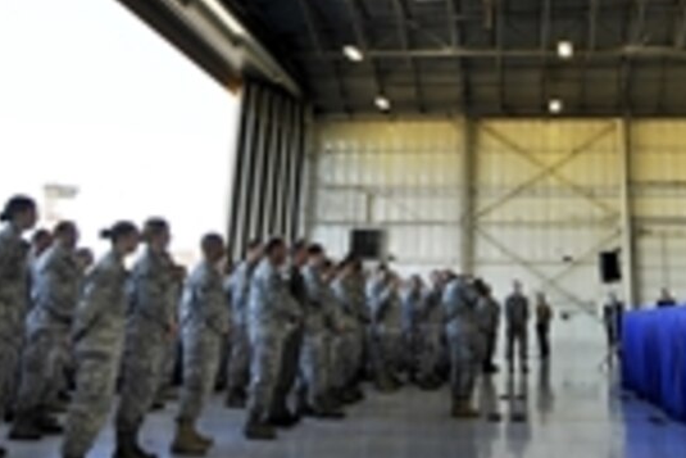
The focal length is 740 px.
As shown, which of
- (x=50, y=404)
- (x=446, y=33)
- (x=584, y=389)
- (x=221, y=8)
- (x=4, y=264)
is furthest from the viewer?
(x=446, y=33)

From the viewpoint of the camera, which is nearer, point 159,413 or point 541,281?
point 159,413

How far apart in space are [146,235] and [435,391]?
6028 millimetres

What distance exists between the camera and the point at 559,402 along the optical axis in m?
7.60

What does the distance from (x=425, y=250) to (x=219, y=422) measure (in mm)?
12040

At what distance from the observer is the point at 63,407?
6441mm

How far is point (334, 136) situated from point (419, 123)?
211cm

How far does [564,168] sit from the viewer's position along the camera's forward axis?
57.4 ft

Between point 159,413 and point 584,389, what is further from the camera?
point 584,389

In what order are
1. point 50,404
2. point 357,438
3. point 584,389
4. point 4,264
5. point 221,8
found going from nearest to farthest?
point 4,264
point 357,438
point 50,404
point 584,389
point 221,8

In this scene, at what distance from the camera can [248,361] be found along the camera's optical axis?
300 inches

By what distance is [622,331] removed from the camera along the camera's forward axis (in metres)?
10.9

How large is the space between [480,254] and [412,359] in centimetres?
710

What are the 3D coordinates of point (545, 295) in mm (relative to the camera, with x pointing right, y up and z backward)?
(4498, -1511, -16677)

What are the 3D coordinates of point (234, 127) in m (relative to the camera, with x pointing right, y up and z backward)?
(-2.26, 2.07, -15.26)

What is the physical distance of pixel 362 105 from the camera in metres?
18.0

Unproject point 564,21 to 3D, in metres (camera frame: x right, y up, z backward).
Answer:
(3.99, 3.74, -13.84)

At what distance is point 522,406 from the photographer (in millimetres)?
7104

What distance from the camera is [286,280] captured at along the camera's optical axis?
5.24 metres

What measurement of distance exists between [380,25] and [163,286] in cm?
1143

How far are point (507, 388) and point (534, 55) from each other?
7.95 meters

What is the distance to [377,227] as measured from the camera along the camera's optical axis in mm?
17660

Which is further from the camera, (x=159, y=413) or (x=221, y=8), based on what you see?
(x=221, y=8)
